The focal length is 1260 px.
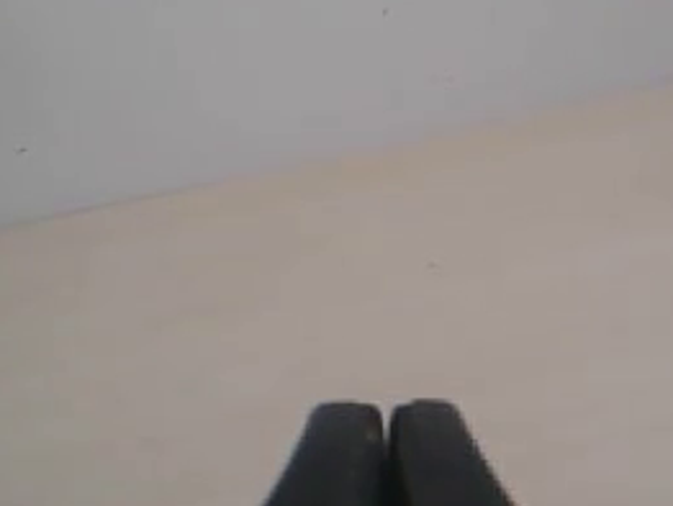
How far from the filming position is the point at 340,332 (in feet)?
1.825

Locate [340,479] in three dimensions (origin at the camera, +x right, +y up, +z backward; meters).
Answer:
(0.000, -0.018, -0.101)

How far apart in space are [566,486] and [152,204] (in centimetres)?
33.3

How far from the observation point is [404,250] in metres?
0.610

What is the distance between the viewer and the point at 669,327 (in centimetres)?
51.8

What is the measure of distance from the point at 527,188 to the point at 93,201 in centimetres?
24.8

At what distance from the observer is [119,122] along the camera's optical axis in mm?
697

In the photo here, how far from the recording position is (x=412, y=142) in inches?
28.02

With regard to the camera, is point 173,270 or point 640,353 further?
point 173,270

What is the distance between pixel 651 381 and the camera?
490mm

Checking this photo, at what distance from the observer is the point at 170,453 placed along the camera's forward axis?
495mm

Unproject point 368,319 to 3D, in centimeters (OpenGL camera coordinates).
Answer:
(1.4, -2.9, -56.1)

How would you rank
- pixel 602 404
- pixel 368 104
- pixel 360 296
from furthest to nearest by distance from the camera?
1. pixel 368 104
2. pixel 360 296
3. pixel 602 404

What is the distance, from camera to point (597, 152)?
664 mm

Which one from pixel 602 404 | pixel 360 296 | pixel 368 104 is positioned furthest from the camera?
pixel 368 104

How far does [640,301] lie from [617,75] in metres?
0.208

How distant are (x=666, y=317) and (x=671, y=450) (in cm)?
8.5

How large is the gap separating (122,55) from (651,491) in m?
0.374

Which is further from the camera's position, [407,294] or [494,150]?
[494,150]

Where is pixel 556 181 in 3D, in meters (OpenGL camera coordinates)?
(0.113, 0.037, -0.646)

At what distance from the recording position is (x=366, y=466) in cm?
10.4

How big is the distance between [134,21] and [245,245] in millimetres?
134
